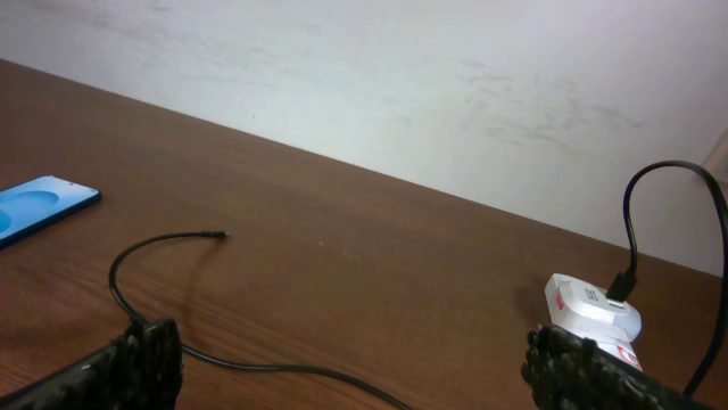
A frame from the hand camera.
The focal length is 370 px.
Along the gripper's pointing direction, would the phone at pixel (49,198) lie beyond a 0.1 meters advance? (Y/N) Y
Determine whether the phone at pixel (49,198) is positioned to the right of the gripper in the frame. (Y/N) N
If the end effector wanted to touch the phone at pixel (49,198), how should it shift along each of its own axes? left 0.325 meters, then down 0.082 meters, then forward 0.273 meters
